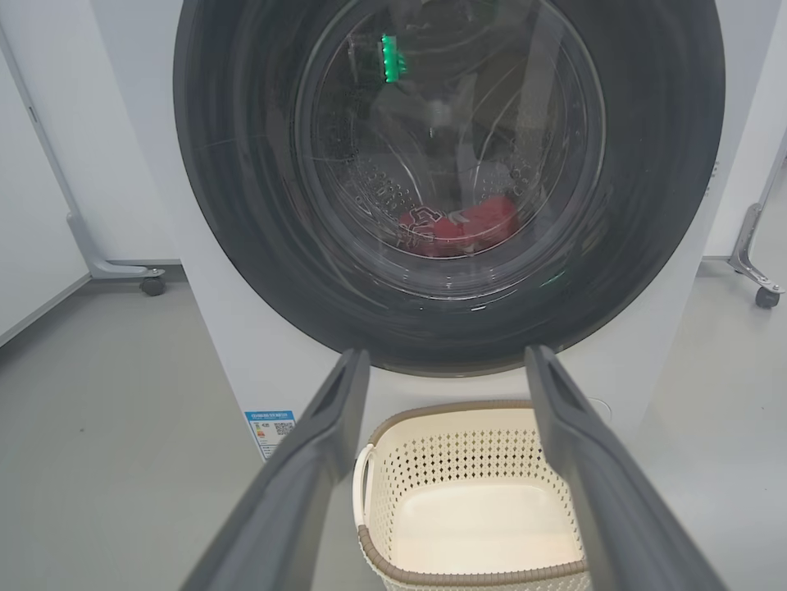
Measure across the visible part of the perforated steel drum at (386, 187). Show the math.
Physical size: about 44.4 cm
Opposite edges: (193, 187), (702, 187)
Size in pixels = 702 - 193 = 509 px
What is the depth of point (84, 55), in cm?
79.8
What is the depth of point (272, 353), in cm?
47.9
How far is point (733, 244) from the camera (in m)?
1.088
